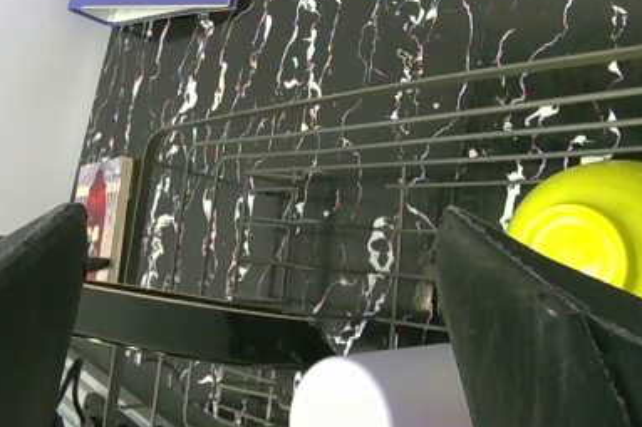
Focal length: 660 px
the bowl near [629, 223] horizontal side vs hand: right
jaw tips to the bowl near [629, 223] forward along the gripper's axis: 7.0 cm
